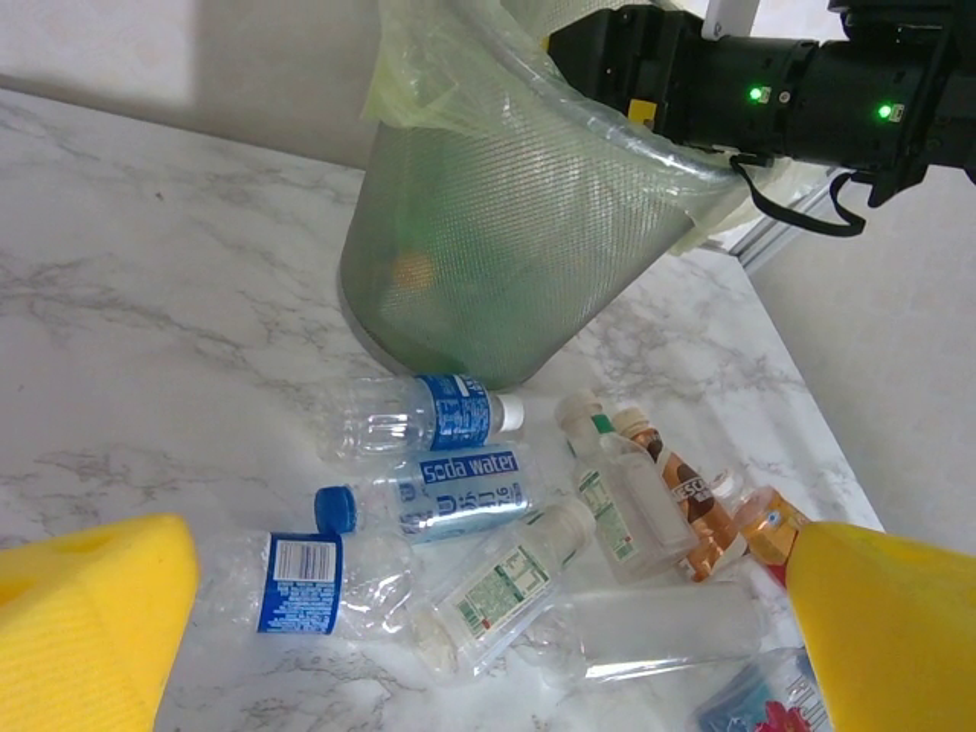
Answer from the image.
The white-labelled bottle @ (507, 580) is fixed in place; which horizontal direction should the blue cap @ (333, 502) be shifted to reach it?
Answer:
Right.
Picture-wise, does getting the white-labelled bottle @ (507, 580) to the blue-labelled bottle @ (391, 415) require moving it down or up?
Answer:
Up.
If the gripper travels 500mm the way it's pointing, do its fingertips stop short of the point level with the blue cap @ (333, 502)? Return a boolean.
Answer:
False
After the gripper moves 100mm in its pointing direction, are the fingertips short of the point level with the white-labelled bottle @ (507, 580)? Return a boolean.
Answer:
True
